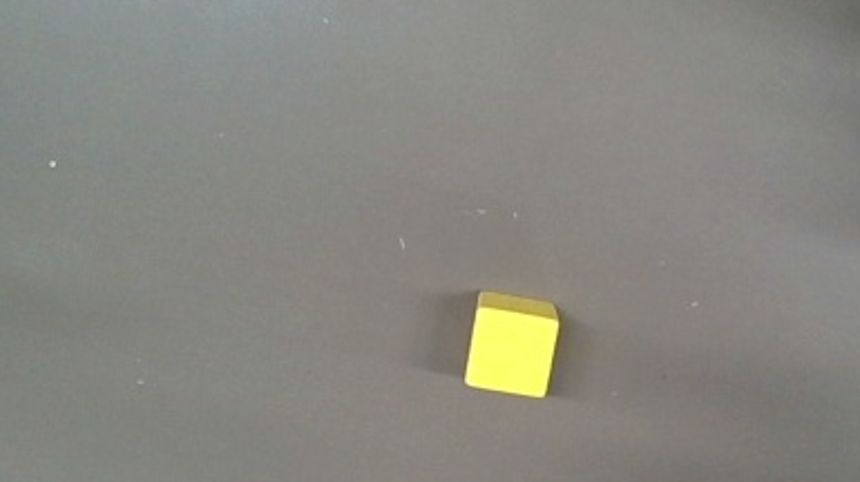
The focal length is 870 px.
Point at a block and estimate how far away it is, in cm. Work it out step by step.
Location: (514, 329)
Opposite edges: (505, 390), (521, 298)
Size in pixels = √((521 - 505)² + (390 - 298)²) = 93 px
Actual size ≈ 5.7 cm
Distance = focal length × actual size / size in pixels = 870 × 5.7 / 93 = 53.3 cm
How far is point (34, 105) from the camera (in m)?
0.525
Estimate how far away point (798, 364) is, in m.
0.582
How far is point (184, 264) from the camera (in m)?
0.547
